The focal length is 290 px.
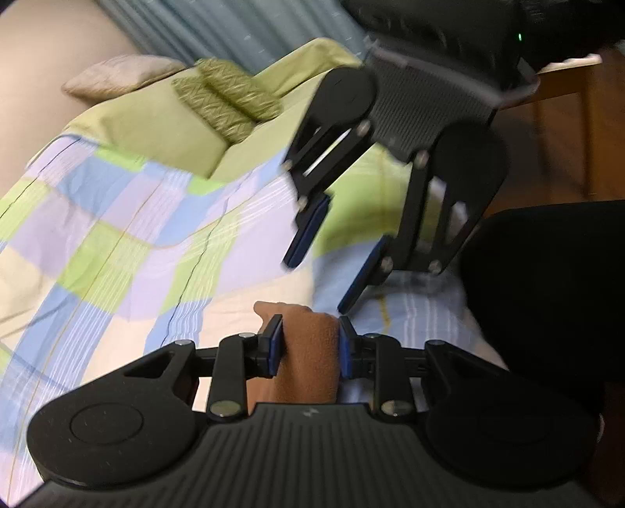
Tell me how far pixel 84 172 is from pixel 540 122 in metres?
1.416

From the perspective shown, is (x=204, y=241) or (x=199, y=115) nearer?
(x=204, y=241)

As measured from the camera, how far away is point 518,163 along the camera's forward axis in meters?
0.803

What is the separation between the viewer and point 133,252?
1.709 feet

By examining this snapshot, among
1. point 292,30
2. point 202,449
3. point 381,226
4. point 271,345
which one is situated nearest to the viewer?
point 202,449

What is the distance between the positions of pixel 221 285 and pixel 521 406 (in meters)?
0.322

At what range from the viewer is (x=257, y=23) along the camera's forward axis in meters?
1.134

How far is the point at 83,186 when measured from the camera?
49.3 centimetres

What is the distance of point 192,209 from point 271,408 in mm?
615

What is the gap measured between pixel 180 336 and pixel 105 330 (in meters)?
0.242

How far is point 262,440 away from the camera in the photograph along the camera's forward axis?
5.0cm

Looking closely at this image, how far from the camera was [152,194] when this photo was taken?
1.953 feet

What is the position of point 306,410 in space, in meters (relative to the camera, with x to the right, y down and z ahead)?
(-0.001, 0.036, 0.061)

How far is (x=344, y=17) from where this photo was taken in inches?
42.81

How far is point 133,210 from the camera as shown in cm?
55.8

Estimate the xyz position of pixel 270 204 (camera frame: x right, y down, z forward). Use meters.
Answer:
(-0.054, -0.065, 0.365)

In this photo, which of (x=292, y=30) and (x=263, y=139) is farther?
(x=292, y=30)

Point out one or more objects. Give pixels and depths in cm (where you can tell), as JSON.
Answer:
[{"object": "checked sheet", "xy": [117, 242], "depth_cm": 50.8}, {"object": "brown garment", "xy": [308, 352]}, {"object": "green sofa", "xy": [156, 121], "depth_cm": 74.8}]
